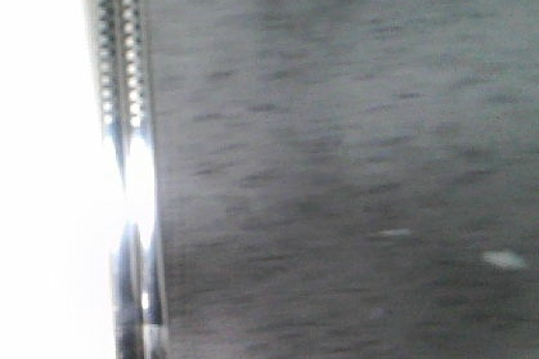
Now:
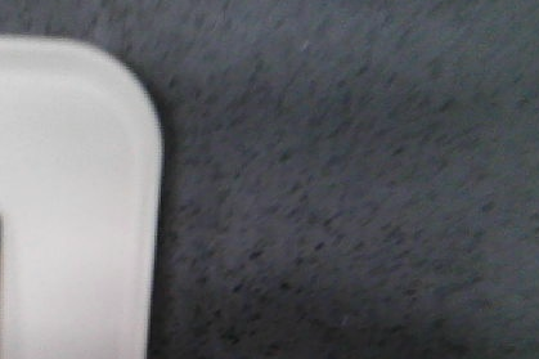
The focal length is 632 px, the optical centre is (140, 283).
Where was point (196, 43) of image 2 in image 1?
out of view
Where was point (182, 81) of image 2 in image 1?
out of view
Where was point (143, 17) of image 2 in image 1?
out of view
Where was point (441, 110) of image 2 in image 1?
out of view
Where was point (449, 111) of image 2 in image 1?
out of view
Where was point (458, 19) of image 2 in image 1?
out of view
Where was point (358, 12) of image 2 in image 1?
out of view
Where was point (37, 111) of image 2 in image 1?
out of view
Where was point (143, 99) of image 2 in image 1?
out of view
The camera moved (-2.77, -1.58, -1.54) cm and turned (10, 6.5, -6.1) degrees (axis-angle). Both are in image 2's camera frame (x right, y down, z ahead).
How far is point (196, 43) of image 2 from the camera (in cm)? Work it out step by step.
In image 1: out of view, so can't triangulate
Estimated depth ≈ 21.7 cm
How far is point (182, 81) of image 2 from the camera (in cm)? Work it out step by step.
In image 1: out of view, so can't triangulate
Estimated depth ≈ 21.7 cm
